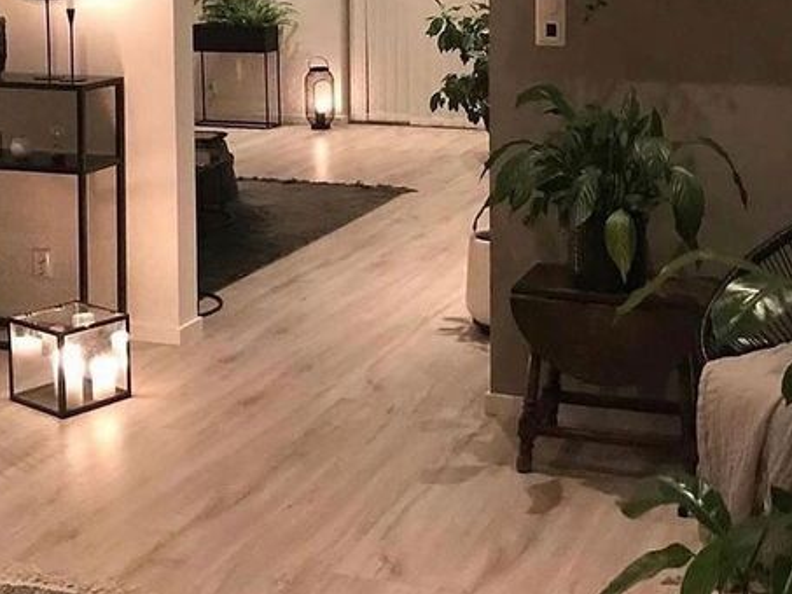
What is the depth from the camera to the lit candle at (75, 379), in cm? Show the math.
Edge pixels: (73, 340), (78, 408)
Actual size across the view ~ 19.5 cm
Size in the image = sqrt((78 - 73)**2 + (408 - 340)**2) = 68 px
Focal length ~ 1530 px
Depth = focal length * actual size / size in the image = 1530 * 19.5 / 68 = 438.8 cm
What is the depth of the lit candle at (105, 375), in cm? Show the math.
Edge pixels: (102, 353), (106, 400)
Actual size across the view ~ 13.9 cm
Size in the image = sqrt((106 - 102)**2 + (400 - 353)**2) = 47 px
Depth = focal length * actual size / size in the image = 1530 * 13.9 / 47 = 452.5 cm
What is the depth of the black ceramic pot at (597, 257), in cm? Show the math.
Edge pixels: (569, 256), (647, 255)
Actual size across the view ~ 19.4 cm
Size in the image = sqrt((647 - 569)**2 + (256 - 255)**2) = 78 px
Depth = focal length * actual size / size in the image = 1530 * 19.4 / 78 = 380.5 cm
